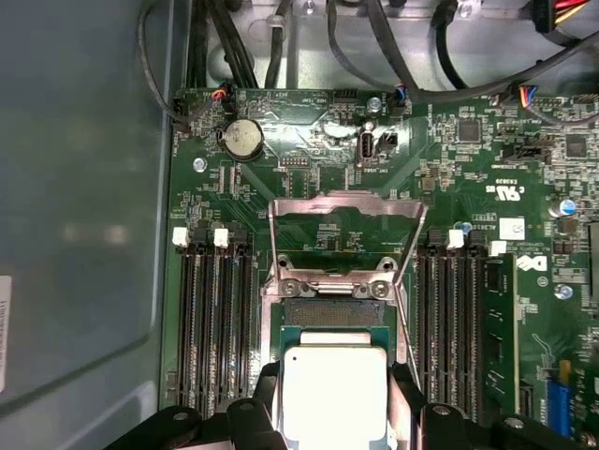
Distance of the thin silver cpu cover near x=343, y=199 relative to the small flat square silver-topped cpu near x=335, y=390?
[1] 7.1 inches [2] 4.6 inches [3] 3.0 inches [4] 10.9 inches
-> 3
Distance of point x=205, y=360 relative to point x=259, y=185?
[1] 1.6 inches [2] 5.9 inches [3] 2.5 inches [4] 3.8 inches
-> 4
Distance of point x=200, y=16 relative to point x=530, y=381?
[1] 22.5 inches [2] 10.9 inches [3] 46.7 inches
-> 2
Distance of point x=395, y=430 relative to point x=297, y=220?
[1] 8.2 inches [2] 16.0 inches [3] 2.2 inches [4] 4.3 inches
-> 4
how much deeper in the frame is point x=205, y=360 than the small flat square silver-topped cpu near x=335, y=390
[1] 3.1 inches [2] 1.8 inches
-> 2
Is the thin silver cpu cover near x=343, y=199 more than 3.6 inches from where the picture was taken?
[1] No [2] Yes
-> 2
